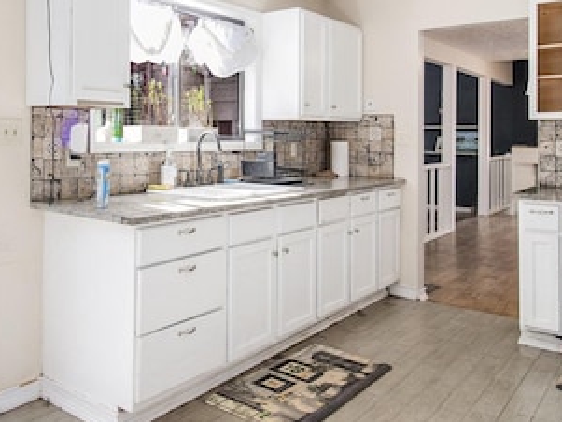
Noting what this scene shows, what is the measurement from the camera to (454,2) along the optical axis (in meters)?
4.42

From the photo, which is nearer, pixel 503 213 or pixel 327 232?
pixel 327 232

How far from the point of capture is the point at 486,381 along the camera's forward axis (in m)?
3.32

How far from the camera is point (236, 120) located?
13.5 feet

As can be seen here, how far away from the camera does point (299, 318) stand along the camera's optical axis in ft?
11.4

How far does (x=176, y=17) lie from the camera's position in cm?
337

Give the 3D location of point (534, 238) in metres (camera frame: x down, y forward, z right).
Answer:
(0.13, 3.75, 1.44)

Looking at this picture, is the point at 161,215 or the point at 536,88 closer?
the point at 161,215

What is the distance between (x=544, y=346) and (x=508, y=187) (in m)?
6.39

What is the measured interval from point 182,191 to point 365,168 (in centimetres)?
209

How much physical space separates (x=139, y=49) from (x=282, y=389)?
199 centimetres

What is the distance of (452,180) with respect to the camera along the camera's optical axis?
761cm

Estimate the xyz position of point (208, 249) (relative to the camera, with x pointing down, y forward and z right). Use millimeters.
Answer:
(174, 2693, -353)

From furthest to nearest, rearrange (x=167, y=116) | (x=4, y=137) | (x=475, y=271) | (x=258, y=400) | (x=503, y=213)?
1. (x=503, y=213)
2. (x=475, y=271)
3. (x=167, y=116)
4. (x=258, y=400)
5. (x=4, y=137)

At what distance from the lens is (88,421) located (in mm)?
2504

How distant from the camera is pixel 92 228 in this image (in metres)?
2.43

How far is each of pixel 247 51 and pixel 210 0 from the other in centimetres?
47

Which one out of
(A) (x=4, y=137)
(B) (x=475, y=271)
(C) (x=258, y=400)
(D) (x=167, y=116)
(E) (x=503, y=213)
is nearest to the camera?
(A) (x=4, y=137)

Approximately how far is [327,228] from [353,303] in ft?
2.33

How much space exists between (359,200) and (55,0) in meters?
2.47

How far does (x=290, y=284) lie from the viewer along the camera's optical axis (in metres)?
3.37

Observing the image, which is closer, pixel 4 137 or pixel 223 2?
pixel 4 137

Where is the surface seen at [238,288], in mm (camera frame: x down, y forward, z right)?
(380, 2936, -233)
